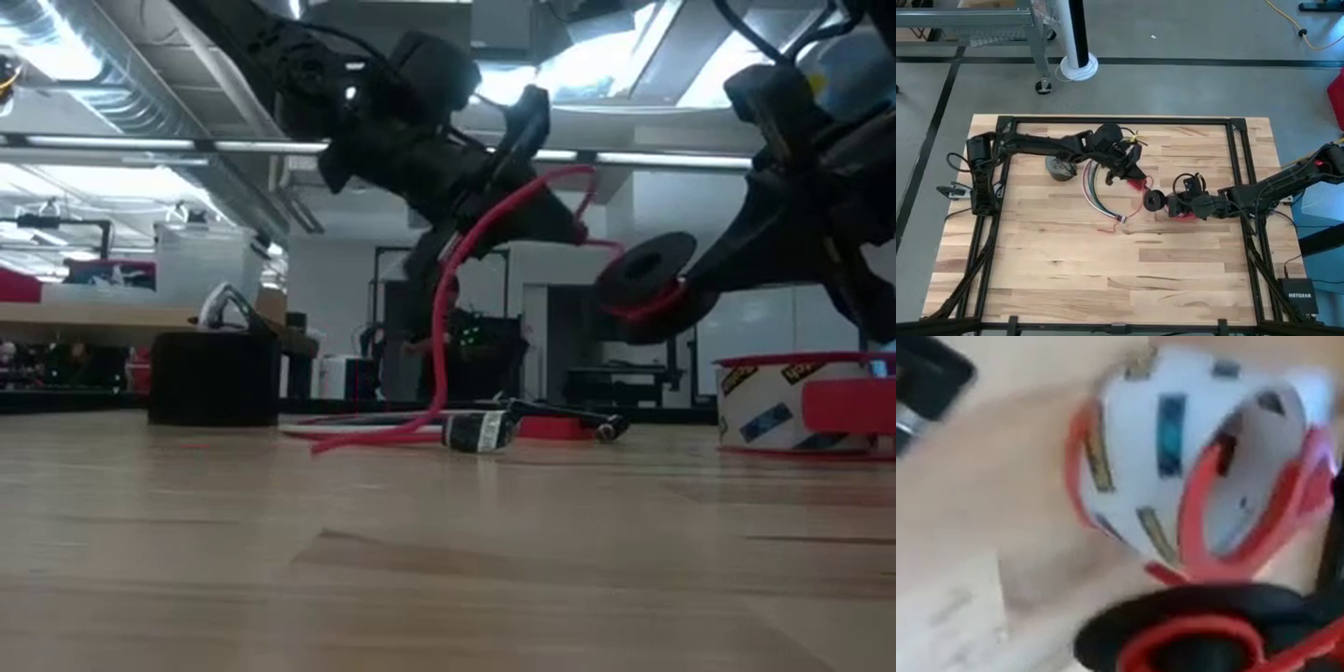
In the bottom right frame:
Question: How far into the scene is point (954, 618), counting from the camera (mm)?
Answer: 240 millimeters.

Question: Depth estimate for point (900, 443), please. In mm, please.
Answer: I'd estimate 189 millimeters.

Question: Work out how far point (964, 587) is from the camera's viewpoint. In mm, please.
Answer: Roughly 239 millimeters from the viewpoint.

